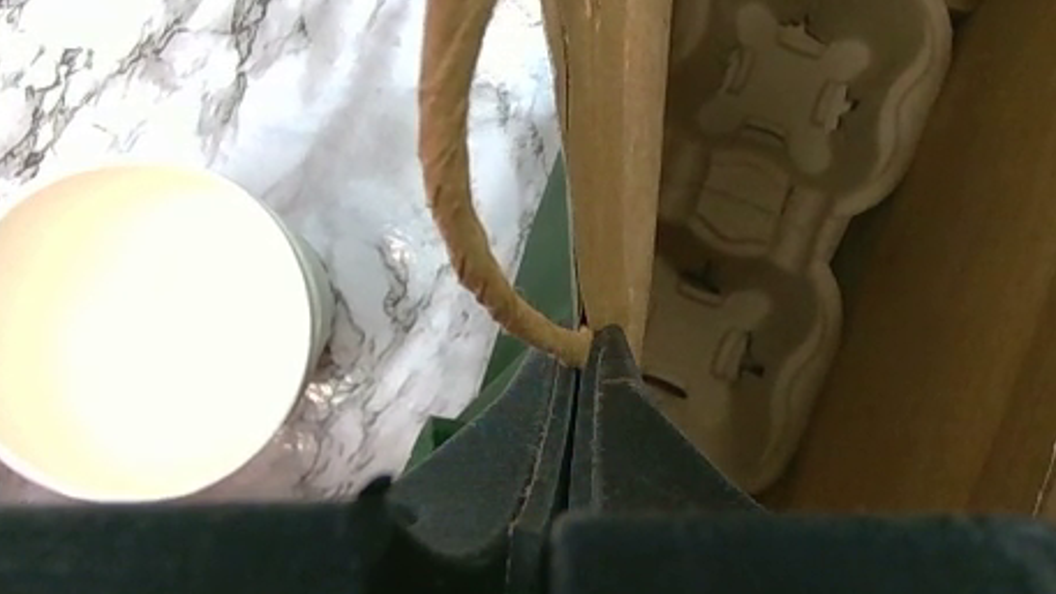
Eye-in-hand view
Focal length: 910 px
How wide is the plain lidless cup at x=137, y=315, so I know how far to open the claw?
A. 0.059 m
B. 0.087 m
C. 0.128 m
B.
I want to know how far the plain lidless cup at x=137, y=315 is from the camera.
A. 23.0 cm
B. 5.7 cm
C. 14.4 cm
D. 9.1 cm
A.
